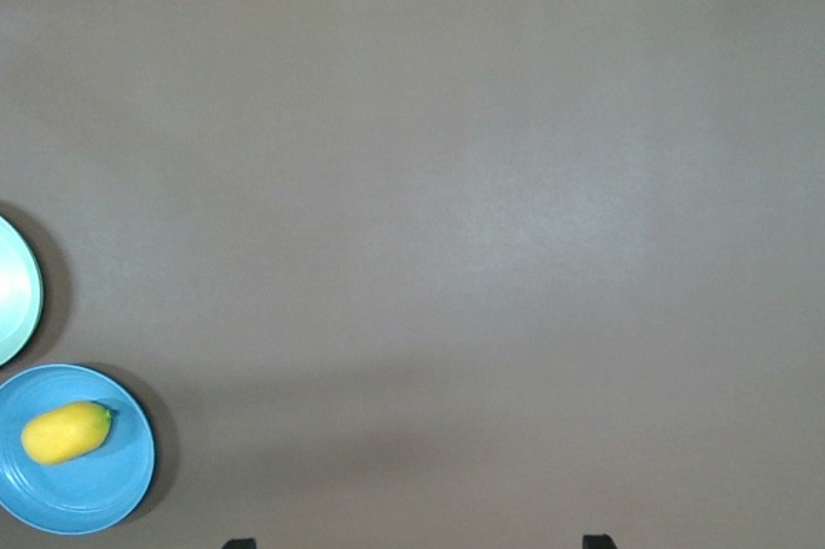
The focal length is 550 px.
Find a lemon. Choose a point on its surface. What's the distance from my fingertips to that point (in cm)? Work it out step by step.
Where the fingertips would meet: at (422, 544), depth ≈ 16.4 cm
Lemon: at (67, 433), depth ≈ 57.5 cm
Ahead = object depth − fingertip depth = 57.5 − 16.4 = 41.1 cm
Right of the fingertips ≈ -40.2 cm
Down from the fingertips ≈ 3.5 cm
Total distance = √(ahead² + right² + down²) = √(41.1² + (-40.2)² + 3.5²) = 57.6 cm
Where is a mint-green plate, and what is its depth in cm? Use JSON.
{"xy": [20, 276], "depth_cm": 60.4}
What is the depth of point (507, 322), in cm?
61.5
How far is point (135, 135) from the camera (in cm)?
59.7
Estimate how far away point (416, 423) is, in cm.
63.0
